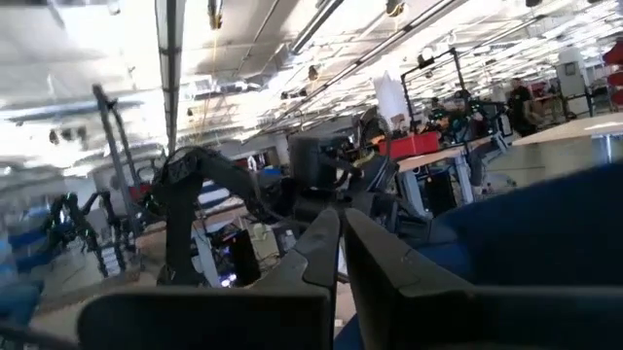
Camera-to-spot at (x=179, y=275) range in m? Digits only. 0.67
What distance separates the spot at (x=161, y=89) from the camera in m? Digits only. 4.58
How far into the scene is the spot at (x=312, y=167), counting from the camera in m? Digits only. 0.41
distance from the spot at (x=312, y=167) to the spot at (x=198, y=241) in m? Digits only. 2.06
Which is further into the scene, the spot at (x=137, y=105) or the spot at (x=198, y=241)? spot at (x=137, y=105)
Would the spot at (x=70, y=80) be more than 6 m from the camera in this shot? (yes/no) no
